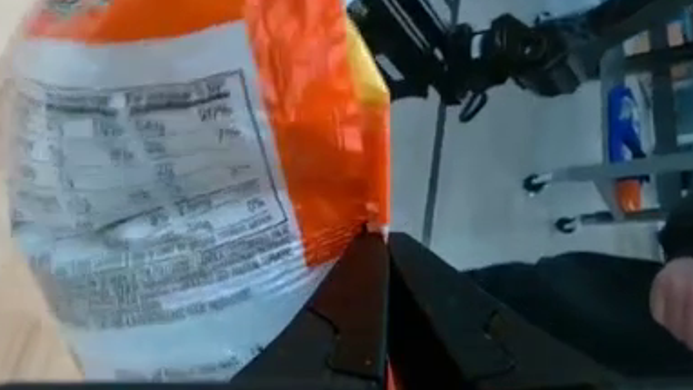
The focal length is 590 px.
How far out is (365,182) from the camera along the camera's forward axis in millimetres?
103

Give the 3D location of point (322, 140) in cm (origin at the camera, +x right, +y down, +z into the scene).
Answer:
(-0.4, -0.9, 10.0)

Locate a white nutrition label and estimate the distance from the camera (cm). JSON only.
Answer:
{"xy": [146, 207], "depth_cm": 10.8}

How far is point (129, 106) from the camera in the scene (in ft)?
0.33

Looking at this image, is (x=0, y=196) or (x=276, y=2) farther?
(x=0, y=196)

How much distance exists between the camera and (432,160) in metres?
2.56

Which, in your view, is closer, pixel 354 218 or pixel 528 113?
pixel 354 218

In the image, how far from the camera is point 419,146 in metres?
2.48

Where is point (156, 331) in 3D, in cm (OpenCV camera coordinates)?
(-3.6, 2.6, 11.3)

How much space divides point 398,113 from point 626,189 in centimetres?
184.7

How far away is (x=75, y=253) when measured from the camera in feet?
0.37

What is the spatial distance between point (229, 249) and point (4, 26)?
0.847 ft

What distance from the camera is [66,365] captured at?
1.003 ft

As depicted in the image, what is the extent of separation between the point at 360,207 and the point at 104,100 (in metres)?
0.05

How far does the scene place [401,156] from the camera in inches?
92.33

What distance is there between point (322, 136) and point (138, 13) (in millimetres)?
37

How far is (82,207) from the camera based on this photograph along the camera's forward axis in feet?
0.36
